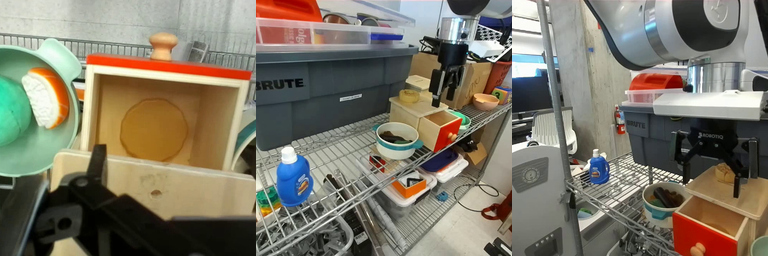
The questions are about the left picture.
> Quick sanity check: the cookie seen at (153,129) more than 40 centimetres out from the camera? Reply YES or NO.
NO.
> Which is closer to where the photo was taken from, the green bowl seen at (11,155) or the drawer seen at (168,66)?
The drawer.
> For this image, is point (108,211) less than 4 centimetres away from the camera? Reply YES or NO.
NO.
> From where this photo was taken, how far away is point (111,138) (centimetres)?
28.9 centimetres.
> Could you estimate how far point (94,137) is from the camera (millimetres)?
227 millimetres.
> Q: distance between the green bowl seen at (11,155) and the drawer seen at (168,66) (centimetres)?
18.3 centimetres.
